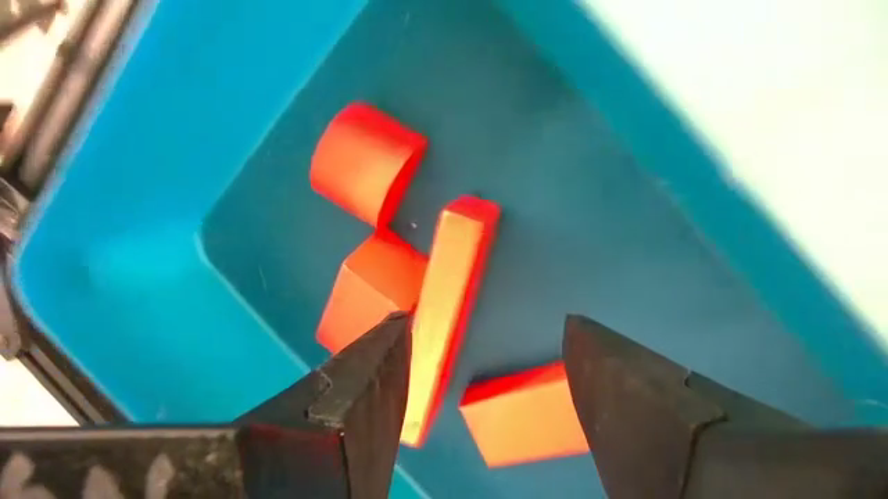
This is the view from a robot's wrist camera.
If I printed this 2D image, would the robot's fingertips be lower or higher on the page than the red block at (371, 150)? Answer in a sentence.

The robot's fingertips are lower in the 2D image.

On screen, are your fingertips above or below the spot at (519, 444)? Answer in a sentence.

The fingertips appear above the spot at (519, 444) in the photo.

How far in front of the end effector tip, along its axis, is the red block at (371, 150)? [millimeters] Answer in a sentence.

Moving straight along its axis, the tool tip reaches the level of the red block at (371, 150) after 58 millimeters.

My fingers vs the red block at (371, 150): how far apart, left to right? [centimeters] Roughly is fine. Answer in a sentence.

I need to move sideways to line up with the red block at (371, 150), and the move is 4 centimeters left.

